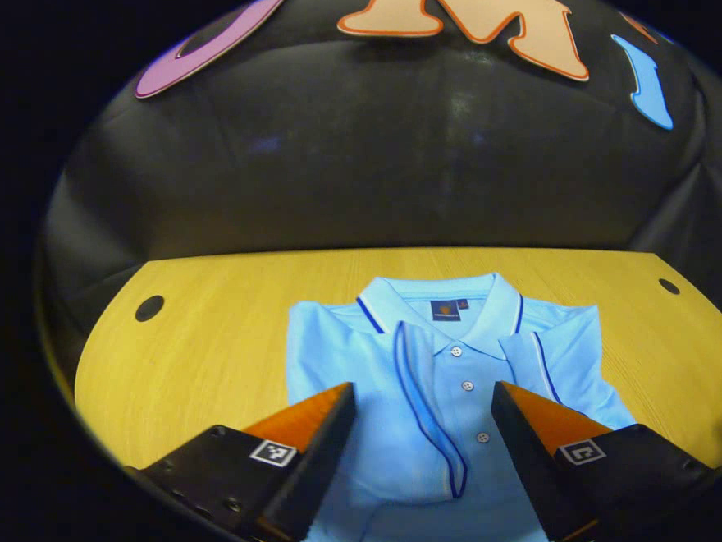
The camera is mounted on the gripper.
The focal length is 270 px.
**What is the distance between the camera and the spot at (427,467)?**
0.102 m

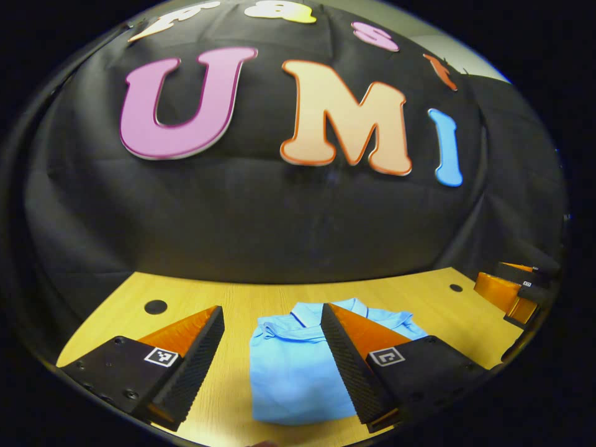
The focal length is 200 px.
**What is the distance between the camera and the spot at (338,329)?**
0.103 m

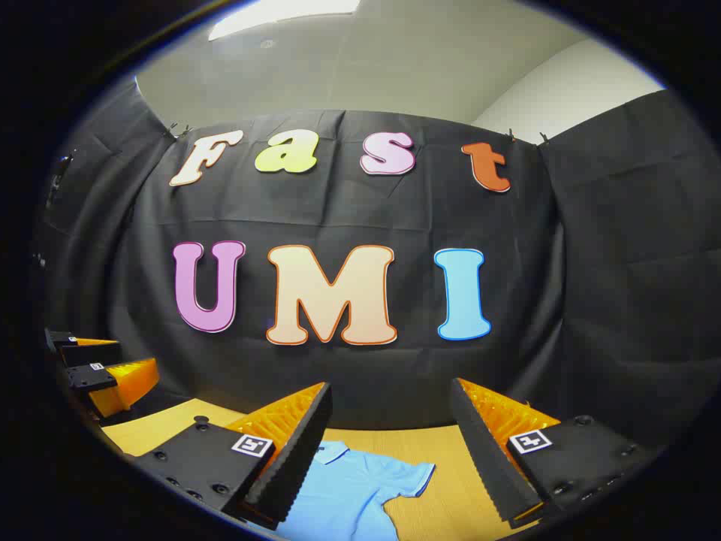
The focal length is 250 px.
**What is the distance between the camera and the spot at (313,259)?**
0.521 m

